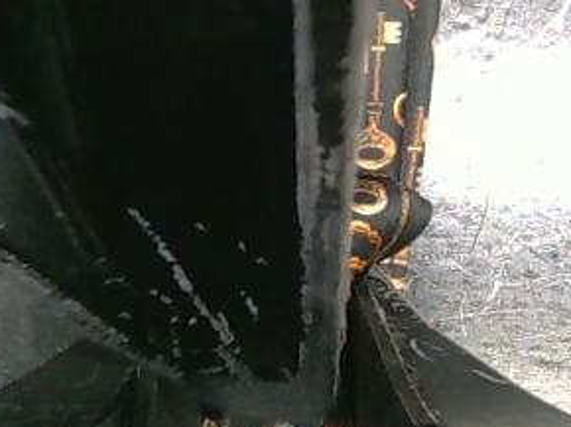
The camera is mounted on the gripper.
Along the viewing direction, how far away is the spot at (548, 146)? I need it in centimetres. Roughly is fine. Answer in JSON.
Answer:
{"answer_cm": 15}
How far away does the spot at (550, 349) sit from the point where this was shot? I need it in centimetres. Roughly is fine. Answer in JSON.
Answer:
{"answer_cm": 16}
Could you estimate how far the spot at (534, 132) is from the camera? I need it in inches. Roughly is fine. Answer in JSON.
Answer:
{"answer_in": 6}
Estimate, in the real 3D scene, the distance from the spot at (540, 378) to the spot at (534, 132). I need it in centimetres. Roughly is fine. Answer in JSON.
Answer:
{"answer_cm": 5}
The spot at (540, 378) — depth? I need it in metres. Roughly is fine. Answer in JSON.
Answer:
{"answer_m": 0.16}
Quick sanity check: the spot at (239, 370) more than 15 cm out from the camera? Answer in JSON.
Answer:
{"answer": false}
